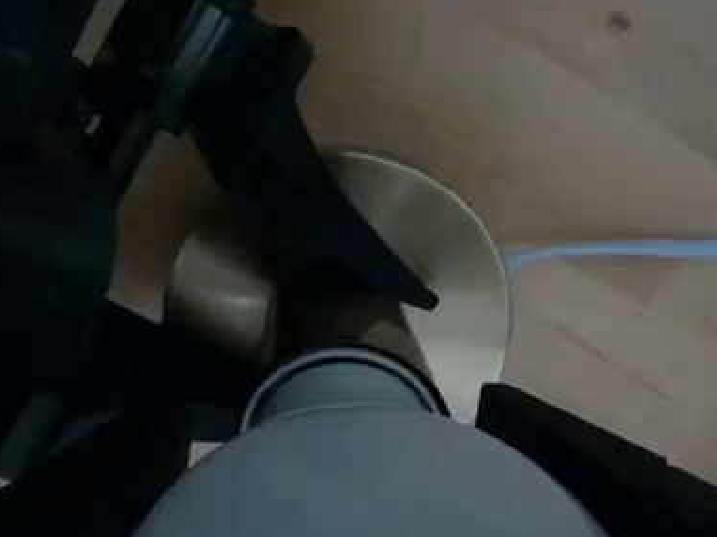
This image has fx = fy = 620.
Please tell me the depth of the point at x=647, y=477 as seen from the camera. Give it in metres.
0.074 metres
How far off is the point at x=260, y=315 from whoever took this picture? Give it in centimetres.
17.3 centimetres
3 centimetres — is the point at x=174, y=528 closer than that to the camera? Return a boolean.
false
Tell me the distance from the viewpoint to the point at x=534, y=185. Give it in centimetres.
18.6 centimetres
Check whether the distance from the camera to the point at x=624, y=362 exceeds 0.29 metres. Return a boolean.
false
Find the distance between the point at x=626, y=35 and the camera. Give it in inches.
6.8 inches
